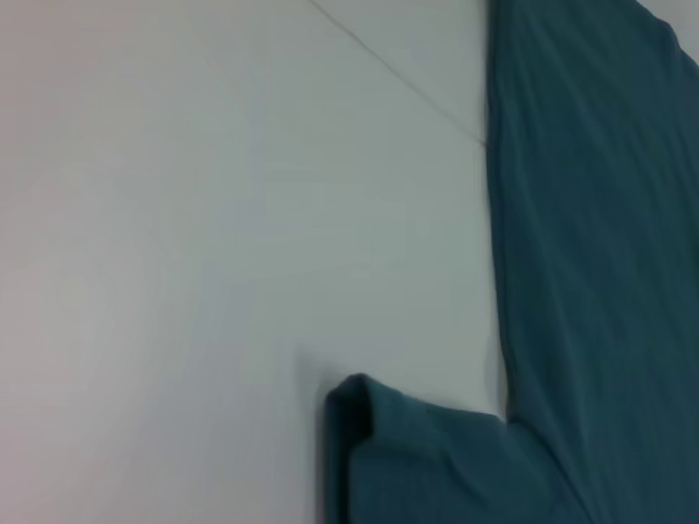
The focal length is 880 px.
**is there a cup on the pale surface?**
no

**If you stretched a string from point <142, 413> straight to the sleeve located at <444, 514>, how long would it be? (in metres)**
Around 0.089 m

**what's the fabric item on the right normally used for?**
wearing as clothing

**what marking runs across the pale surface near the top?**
a thin diagonal line

